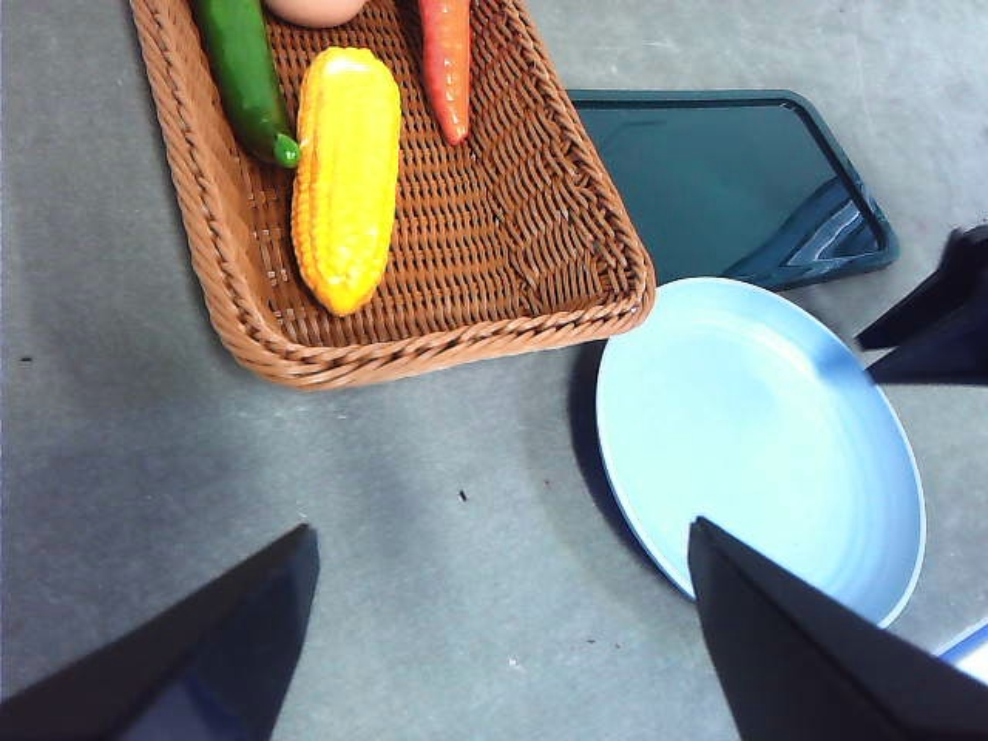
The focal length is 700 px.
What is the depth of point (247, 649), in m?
0.095
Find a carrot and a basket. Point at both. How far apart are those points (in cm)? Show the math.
Carrot: at (445, 64), depth ≈ 38.3 cm
Basket: at (510, 249), depth ≈ 37.8 cm
Gap in the image plane ≈ 10.7 cm
Depth gap = 38.3 - 37.8 = 0.5 cm
Total distance = √(gap in the image plane² + depth gap²) = √(10.7² + 0.5²) = 10.7 cm
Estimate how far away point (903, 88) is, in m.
0.662
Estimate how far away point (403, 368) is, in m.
0.268
